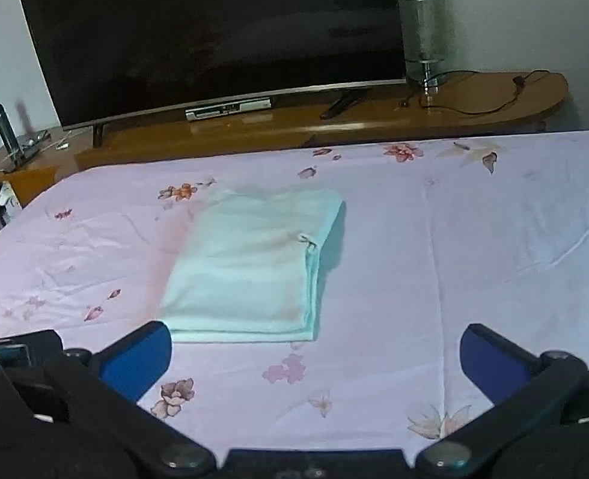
The actual distance between the spot at 250,30 and the spot at 503,80 is close to 76.9 centimetres.
The picture puts the spot at 587,99 at a depth of 123.0 centimetres.
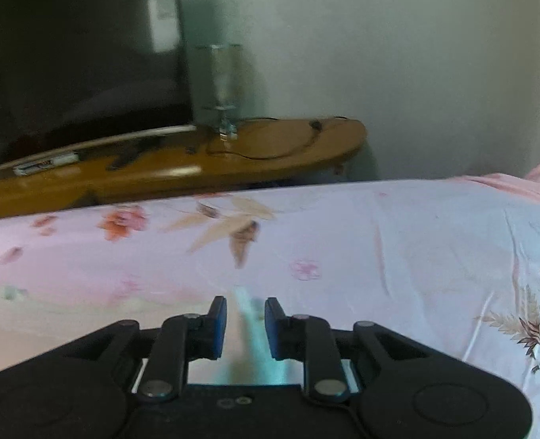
The actual distance between the spot at 94,84 and the spot at 491,160 is close to 157.7 centimetres.
The picture puts the spot at 297,238 at a depth of 29.4 centimetres.
